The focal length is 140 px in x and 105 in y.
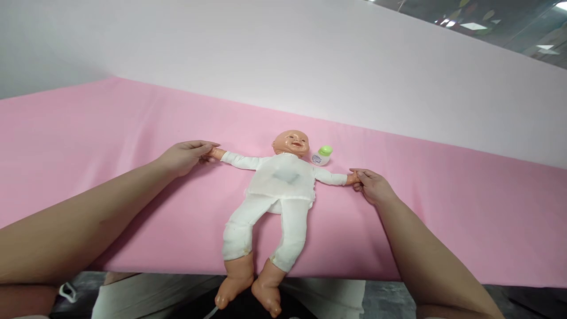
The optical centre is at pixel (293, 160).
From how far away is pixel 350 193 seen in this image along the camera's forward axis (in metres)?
0.430

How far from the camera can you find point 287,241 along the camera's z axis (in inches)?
9.64

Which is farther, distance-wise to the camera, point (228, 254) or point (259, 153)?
point (259, 153)

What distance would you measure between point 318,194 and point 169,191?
380mm

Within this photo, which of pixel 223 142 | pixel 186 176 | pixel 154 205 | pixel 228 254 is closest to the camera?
pixel 228 254

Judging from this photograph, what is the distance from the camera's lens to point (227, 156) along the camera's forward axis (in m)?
0.380

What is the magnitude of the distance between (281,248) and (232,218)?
11.2 centimetres

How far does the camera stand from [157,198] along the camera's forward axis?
0.313 metres

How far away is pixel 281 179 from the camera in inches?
13.08

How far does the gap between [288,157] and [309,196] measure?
0.149 meters

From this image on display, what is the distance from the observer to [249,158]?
40.7 cm

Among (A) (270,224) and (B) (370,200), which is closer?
(A) (270,224)

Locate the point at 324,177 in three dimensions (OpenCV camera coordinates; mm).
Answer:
(92, 67, 412)

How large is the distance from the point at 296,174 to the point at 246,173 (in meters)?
0.156

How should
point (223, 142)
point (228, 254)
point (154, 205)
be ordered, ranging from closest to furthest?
point (228, 254) → point (154, 205) → point (223, 142)

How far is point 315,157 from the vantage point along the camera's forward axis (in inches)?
18.52

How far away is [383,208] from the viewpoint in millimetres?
350

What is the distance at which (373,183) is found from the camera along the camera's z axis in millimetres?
373

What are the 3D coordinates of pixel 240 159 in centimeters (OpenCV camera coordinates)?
(-15.4, -0.3, 39.5)

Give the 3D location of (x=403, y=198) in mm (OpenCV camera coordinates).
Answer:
(365, 167, 460)

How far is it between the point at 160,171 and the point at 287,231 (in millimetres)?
302

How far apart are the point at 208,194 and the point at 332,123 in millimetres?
712
